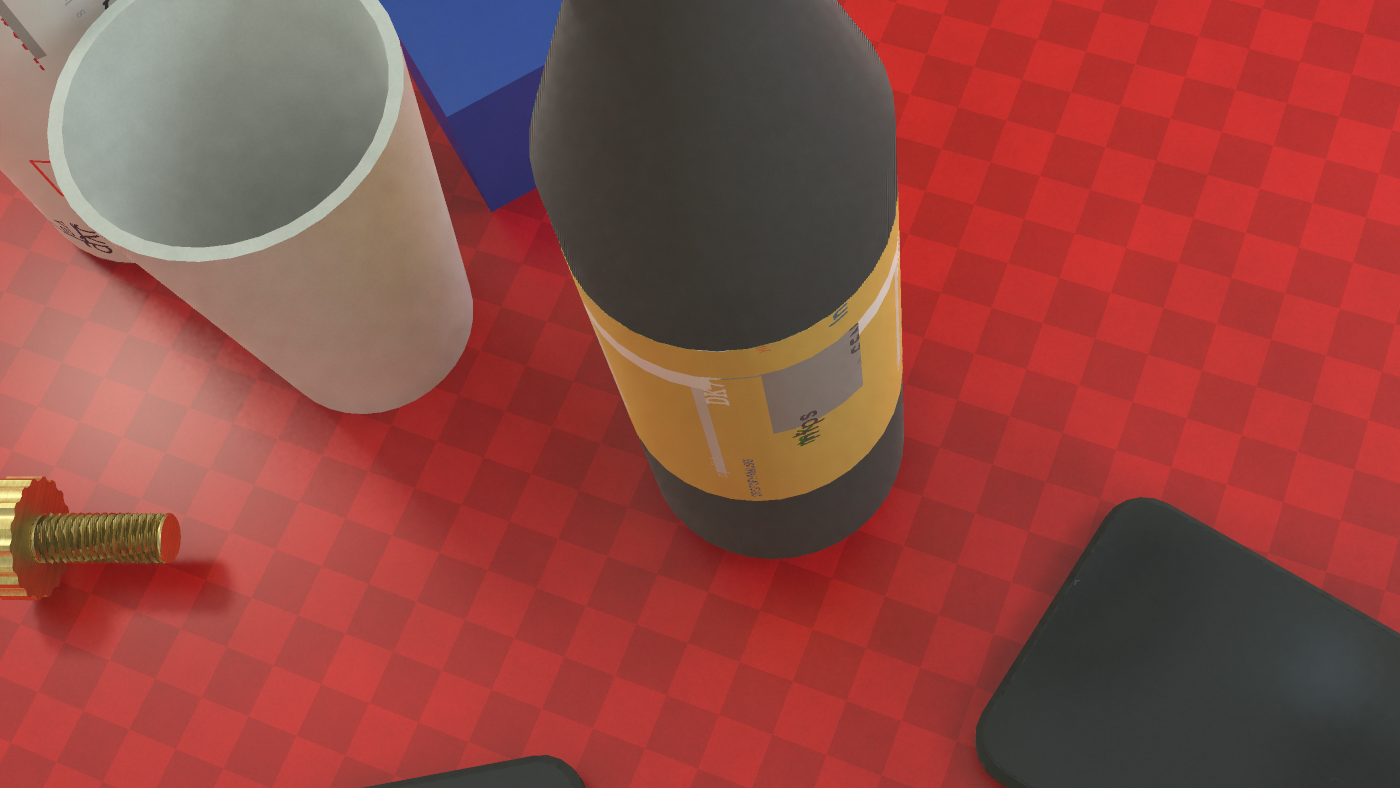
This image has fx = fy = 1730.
Looking at this photo, what's the depth of the spot at pixel x=795, y=176? About 258 millimetres from the camera.
Distance of the spot at pixel x=427, y=6 from the lens? It's roughly 412 millimetres from the lens.
Which lies at a shorter distance from the camera: the spot at pixel x=573, y=119 or the spot at pixel x=1095, y=667? That would be the spot at pixel x=573, y=119.
Can you tell how far the cup located at x=256, y=158 is from the camera? 401 millimetres.
Depth of the bolt located at x=69, y=538 from the viewer? The depth is 397 millimetres.
What's the depth to the spot at pixel x=1048, y=315? It's about 411 millimetres away.
Say the depth of the spot at pixel x=1192, y=490. Looks like 390 millimetres.
Say the depth of the spot at pixel x=54, y=315. I'd say 444 millimetres.
